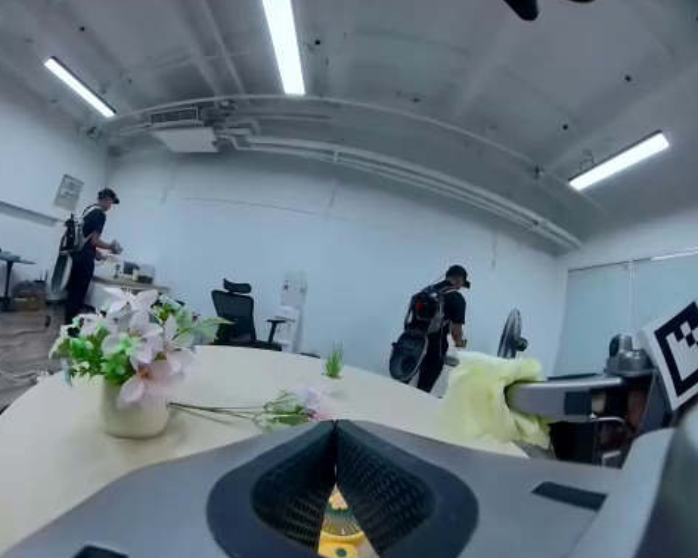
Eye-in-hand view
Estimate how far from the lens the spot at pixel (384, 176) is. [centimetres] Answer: 295.8 cm
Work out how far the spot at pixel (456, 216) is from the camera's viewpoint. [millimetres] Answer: 3241 mm
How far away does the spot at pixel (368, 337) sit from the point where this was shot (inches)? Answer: 111.7 in
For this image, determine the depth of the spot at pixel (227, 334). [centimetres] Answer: 201.4 cm
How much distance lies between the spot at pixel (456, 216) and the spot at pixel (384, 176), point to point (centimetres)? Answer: 124.0 cm
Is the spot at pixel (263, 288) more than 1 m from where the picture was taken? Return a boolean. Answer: true
